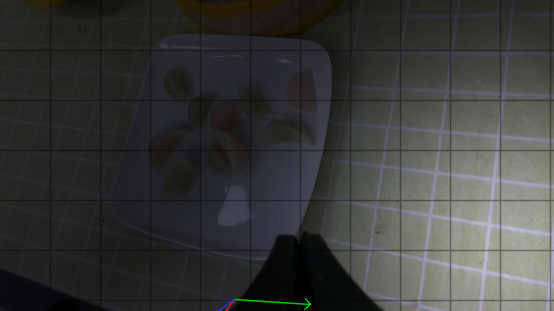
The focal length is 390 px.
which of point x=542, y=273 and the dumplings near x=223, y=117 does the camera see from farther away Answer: Probably the dumplings near x=223, y=117.
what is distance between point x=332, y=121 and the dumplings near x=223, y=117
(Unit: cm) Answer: Looks like 11.8 cm.
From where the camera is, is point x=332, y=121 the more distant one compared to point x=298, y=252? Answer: Yes.
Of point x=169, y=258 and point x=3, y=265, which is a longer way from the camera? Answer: It's point x=3, y=265.
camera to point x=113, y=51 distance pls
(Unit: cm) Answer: Approximately 52.8 cm.
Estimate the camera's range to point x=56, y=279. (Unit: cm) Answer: Estimated at 47.8 cm.
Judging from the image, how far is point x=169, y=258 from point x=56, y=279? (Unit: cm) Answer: roughly 16.1 cm
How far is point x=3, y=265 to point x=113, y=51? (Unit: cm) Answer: Straight line: 31.7 cm.
